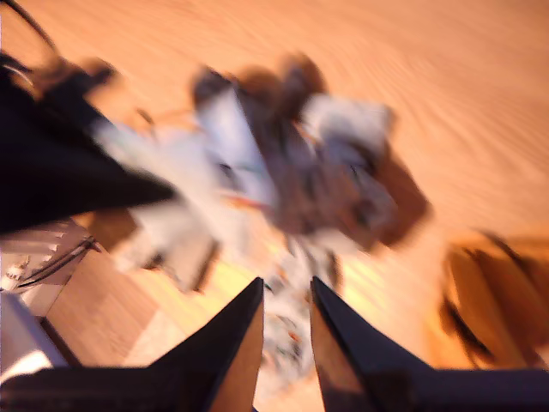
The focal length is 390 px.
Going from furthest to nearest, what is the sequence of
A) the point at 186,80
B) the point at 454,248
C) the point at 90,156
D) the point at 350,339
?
the point at 186,80, the point at 454,248, the point at 90,156, the point at 350,339

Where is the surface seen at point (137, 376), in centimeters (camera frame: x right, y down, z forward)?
(-2.0, 2.4, 5.6)

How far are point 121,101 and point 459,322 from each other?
0.417 metres

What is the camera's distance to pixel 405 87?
1.095 feet

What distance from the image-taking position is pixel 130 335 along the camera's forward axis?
1344 mm

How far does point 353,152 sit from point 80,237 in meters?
1.325

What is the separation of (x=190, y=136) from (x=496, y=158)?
0.798 feet

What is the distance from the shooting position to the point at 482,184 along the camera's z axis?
29.9 centimetres

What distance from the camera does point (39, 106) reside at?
0.577 feet

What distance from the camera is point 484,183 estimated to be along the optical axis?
0.299 meters

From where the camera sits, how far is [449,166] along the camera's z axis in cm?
31.0

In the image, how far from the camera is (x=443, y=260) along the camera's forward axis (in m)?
0.301

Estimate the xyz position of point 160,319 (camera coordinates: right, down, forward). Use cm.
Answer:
(-40.1, 37.5, 130.7)

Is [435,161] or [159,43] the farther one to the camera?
[159,43]

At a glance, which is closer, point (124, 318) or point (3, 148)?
point (3, 148)

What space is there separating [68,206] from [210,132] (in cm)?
7.6

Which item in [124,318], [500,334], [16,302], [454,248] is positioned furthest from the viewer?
[124,318]

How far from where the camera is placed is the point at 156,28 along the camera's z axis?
45.6 centimetres

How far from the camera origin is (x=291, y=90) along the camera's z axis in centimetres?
34.9

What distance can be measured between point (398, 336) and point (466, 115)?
0.184 m

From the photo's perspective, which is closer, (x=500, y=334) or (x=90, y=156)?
(x=90, y=156)

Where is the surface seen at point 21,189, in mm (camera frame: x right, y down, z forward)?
(-110, -8, 165)

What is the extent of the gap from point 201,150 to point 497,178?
0.239 meters
